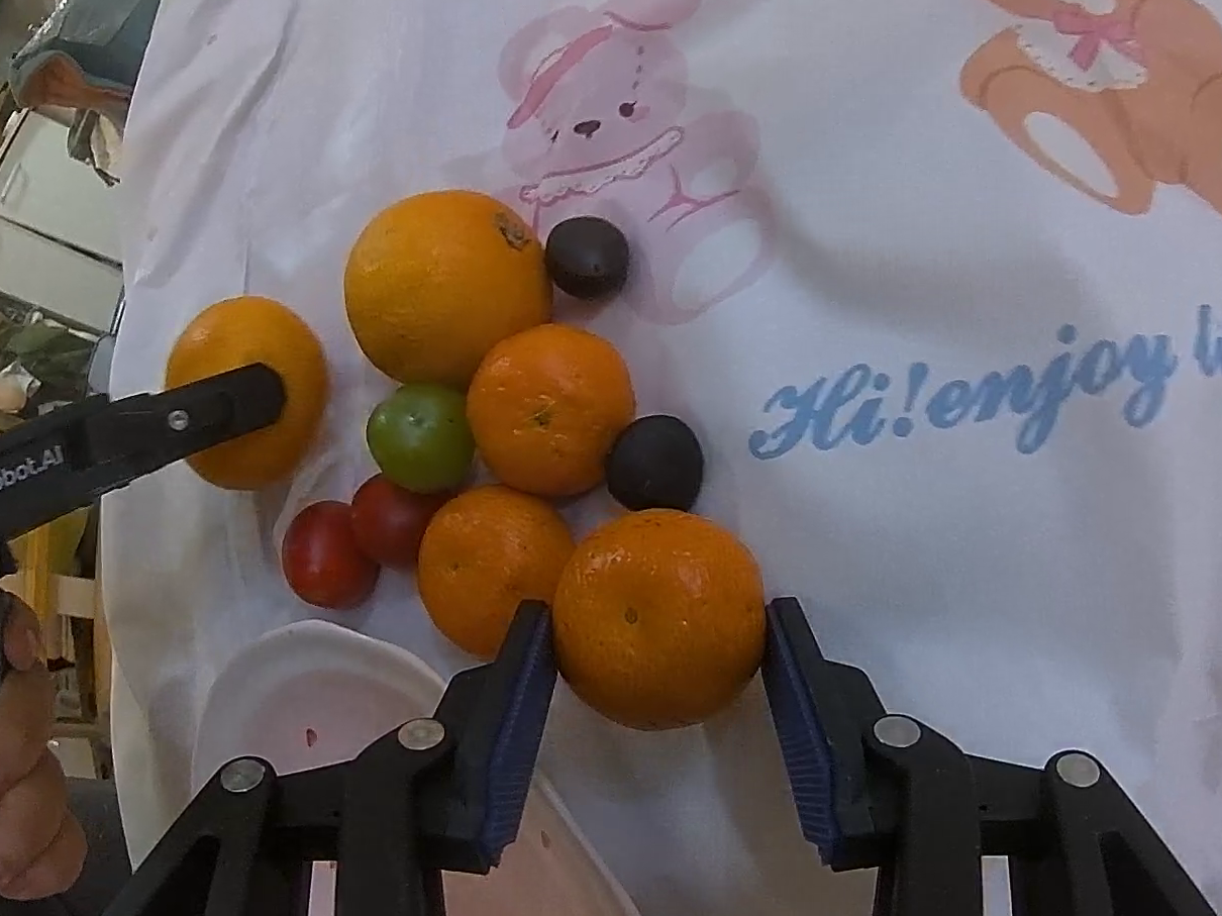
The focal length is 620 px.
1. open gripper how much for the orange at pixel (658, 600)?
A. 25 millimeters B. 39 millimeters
B
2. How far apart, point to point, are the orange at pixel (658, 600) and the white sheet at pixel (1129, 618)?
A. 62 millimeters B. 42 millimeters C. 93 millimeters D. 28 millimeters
C
